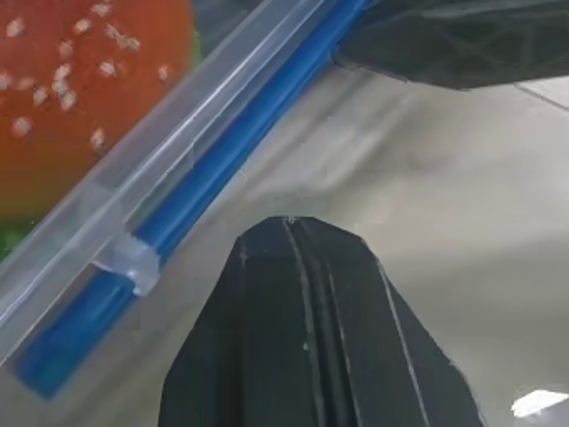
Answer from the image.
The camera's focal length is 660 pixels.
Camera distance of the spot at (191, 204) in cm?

12.0

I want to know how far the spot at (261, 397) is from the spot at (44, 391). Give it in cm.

5.3

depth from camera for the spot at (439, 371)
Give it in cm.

6.6

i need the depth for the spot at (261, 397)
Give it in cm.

6.2

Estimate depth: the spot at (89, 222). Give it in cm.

10.4

